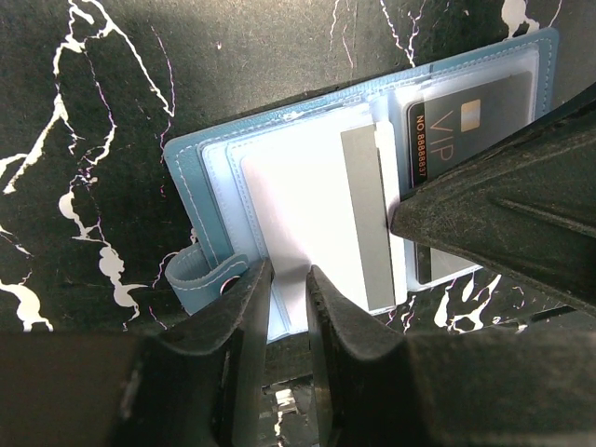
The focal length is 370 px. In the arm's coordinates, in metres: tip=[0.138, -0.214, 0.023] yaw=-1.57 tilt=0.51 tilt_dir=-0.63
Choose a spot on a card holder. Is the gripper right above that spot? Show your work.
Card holder: at (211, 162)
Spot straight below the gripper: (285, 270)
Gap right in the picture ≈ -0.025 m
Gap up in the picture ≈ 0.048 m
Picture right, in the arm's axes = (cos(yaw), sin(yaw)) = (cos(-1.57), sin(-1.57)) = (0.001, -1.000)
Picture up, in the arm's axes = (-sin(yaw), cos(yaw)) = (1.000, 0.001)
Move = gap right × picture right + gap up × picture up = -0.025 × (0.001, -1.000) + 0.048 × (1.000, 0.001) = (0.048, 0.025) m
New position = tip + move = (0.138, -0.214) + (0.048, 0.025) = (0.186, -0.189) m
Distance to move = √(0.048² + 0.025²) = 0.054 m
Lined up (within 0.02 m)? 0.054 ≥ 0.02, so no
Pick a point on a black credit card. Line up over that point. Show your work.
Black credit card: at (458, 125)
Spot straight below the gripper: (285, 270)
Gap right in the picture ≈ 0.071 m
Gap up in the picture ≈ 0.055 m
Picture right, in the arm's axes = (cos(yaw), sin(yaw)) = (cos(-1.57), sin(-1.57)) = (0.001, -1.000)
Picture up, in the arm's axes = (-sin(yaw), cos(yaw)) = (1.000, 0.001)
Move = gap right × picture right + gap up × picture up = 0.071 × (0.001, -1.000) + 0.055 × (1.000, 0.001) = (0.055, -0.071) m
New position = tip + move = (0.138, -0.214) + (0.055, -0.071) = (0.193, -0.285) m
Distance to move = √(0.055² + (-0.071)²) = 0.090 m
Lined up before the move (within 0.02 m)? 0.090 ≥ 0.02, so no
